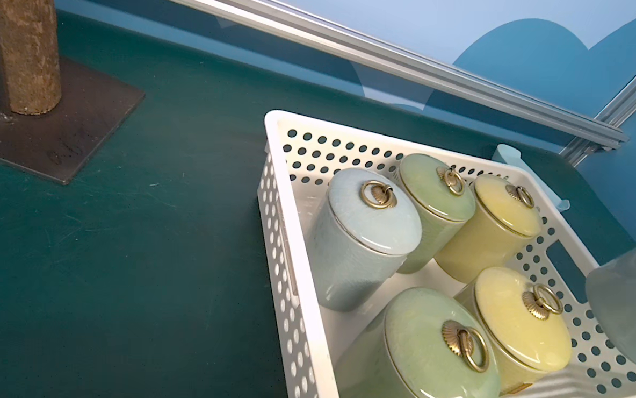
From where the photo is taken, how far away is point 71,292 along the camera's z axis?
231mm

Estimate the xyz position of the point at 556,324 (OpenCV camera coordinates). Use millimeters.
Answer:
(167, 82, 242)

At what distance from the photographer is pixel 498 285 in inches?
9.87

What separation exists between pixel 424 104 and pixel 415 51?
0.087 metres

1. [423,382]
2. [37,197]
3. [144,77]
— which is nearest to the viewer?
[423,382]

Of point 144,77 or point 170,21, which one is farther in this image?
point 170,21

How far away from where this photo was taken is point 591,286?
0.889 feet

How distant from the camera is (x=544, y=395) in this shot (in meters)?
0.317

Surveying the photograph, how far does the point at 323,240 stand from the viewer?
0.856ft

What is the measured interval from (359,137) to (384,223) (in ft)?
0.375

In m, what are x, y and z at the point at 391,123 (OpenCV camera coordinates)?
(0.112, -0.104, 0.550)

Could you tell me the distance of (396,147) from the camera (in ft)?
1.157

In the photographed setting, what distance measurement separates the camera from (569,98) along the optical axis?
2.314ft

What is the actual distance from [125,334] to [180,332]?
3.2 centimetres

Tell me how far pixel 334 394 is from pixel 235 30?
0.434 m

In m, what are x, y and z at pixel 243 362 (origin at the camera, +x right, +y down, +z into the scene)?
(-0.050, 0.105, 0.242)

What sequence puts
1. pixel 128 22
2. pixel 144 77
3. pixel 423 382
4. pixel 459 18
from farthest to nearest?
pixel 459 18, pixel 128 22, pixel 144 77, pixel 423 382

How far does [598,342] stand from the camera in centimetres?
33.6

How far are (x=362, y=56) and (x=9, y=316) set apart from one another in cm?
44.0

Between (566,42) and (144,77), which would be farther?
(566,42)

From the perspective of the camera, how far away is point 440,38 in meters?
0.557

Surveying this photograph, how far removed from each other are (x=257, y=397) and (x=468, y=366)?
0.133 metres

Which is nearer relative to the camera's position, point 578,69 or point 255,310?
point 255,310
